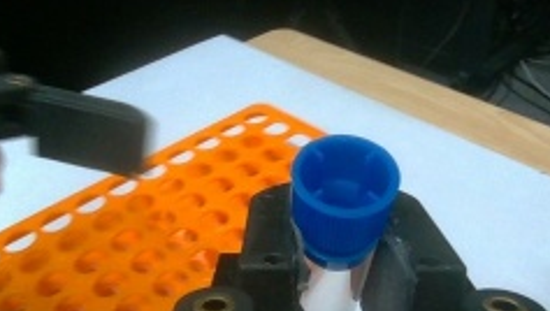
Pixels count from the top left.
- Is the separation between point (200,84) and the camera under 9.3 in? Return a boolean.
- False
- Give me the depth of point (356,242). A rough figure will do.
- 3 in.
- What's the distance from my viewpoint to point (483,175)? A rough figure will do.
- 15 in.
- Estimate depth: point (488,277). A rough figure will do.
- 12 in.
- From this vantage point, how far off is point (335,52)? A rough figure will do.
- 24 in.
- Need to know the nearer one: point (61,133) or point (52,52).
- Point (61,133).
